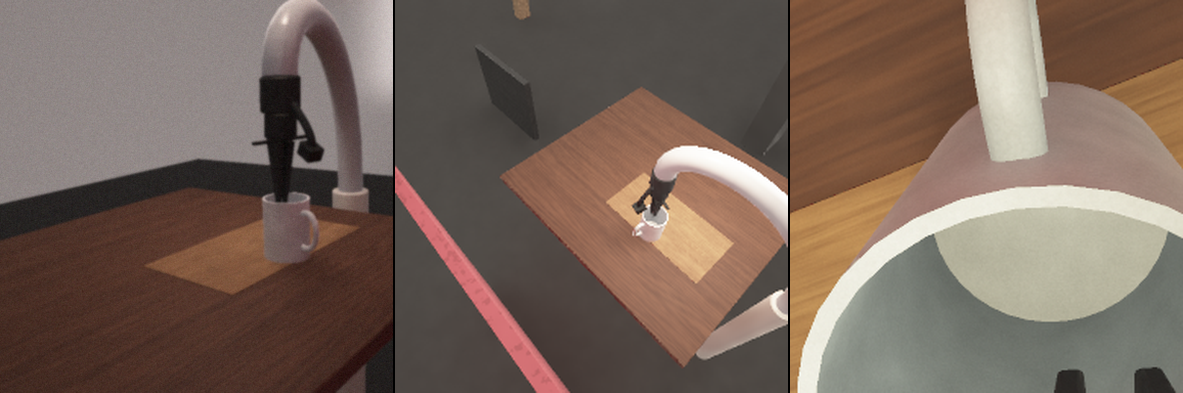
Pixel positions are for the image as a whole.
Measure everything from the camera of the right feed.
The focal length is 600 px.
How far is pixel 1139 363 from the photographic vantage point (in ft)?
0.53

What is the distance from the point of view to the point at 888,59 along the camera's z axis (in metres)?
0.19

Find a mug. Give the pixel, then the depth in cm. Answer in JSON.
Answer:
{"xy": [1032, 307], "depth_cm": 20.4}

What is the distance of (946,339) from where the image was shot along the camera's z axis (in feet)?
0.56

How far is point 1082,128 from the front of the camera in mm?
121

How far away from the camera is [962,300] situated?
195 mm

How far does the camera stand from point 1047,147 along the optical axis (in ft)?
0.33

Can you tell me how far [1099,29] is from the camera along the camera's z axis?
0.593 ft

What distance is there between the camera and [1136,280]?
19.7 cm
